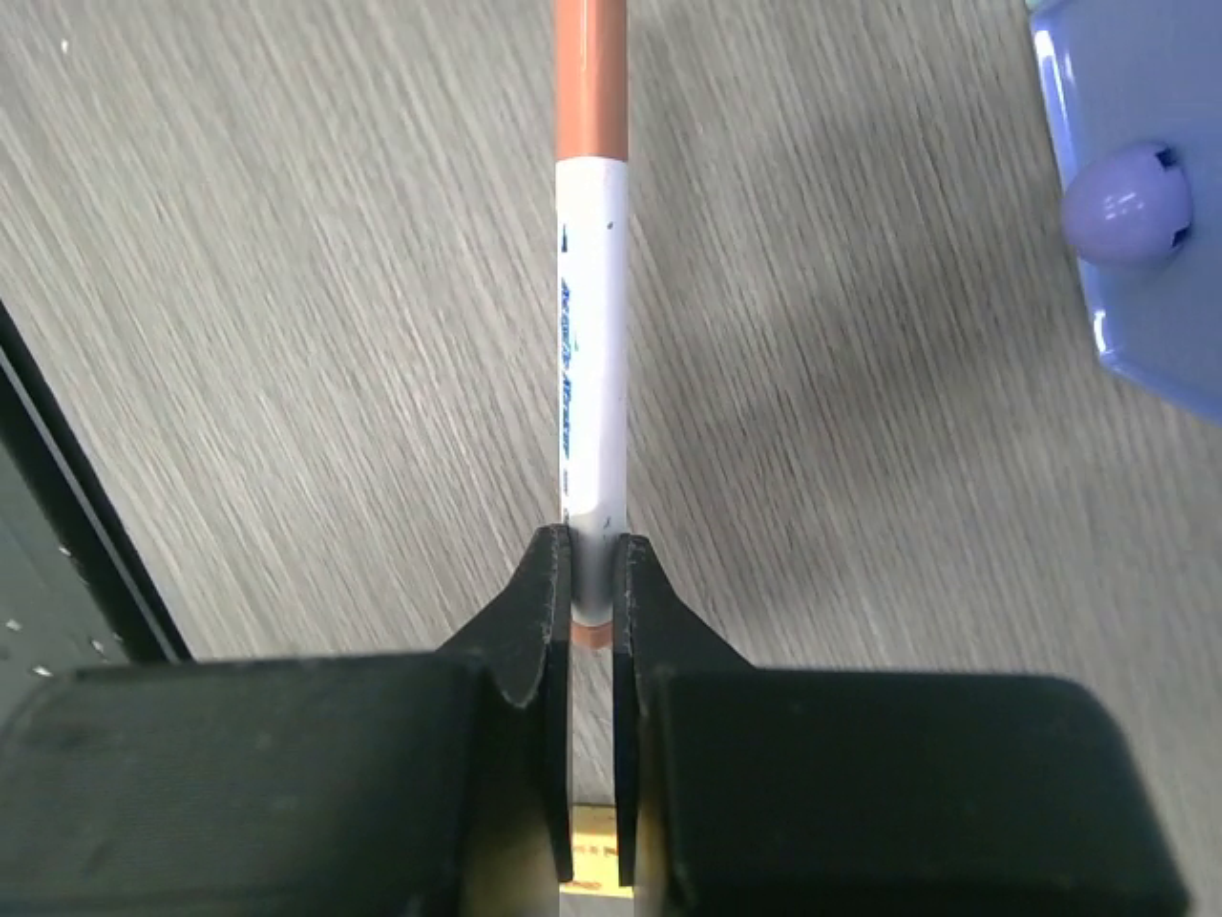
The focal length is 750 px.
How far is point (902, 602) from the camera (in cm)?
18.4
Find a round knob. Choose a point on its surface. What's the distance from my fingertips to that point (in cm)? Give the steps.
Where the fingertips would meet: at (599, 548), depth ≈ 14.9 cm
Round knob: at (1127, 209), depth ≈ 11.8 cm
Ahead = object depth - fingertip depth = 11.8 - 14.9 = -3.1 cm
Right of the fingertips ≈ 8.5 cm
Down from the fingertips ≈ -5.8 cm
Straight-line distance = √(ahead² + right² + down²) = √((-3.1)² + 8.5² + (-5.8)²) = 10.7 cm
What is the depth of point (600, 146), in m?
0.127
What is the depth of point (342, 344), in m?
0.195
